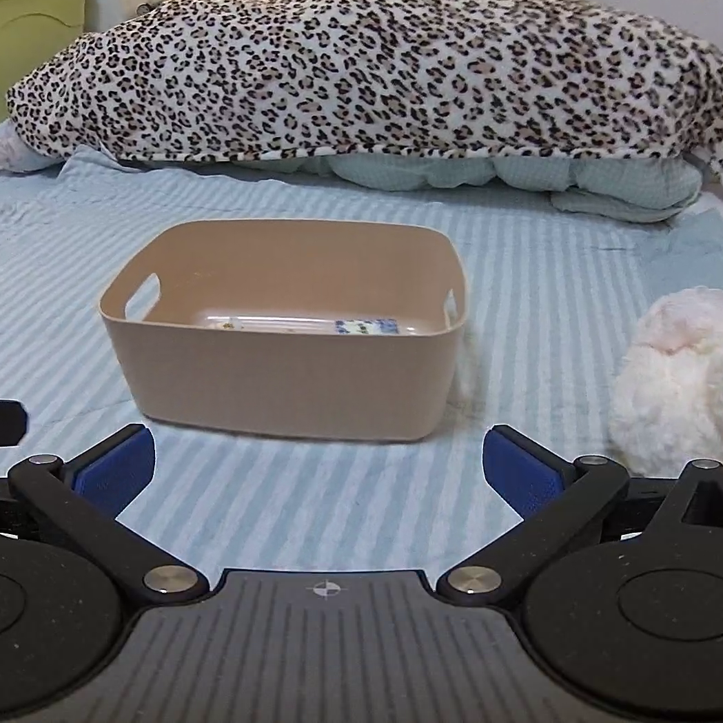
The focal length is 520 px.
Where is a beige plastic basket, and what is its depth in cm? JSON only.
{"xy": [242, 344], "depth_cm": 35.9}
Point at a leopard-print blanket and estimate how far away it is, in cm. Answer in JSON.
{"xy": [330, 49], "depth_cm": 77.6}
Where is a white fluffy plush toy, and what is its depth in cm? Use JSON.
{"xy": [701, 388], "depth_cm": 32.5}
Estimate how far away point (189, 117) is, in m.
0.898
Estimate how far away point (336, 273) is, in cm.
54.3
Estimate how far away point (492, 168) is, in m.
0.862
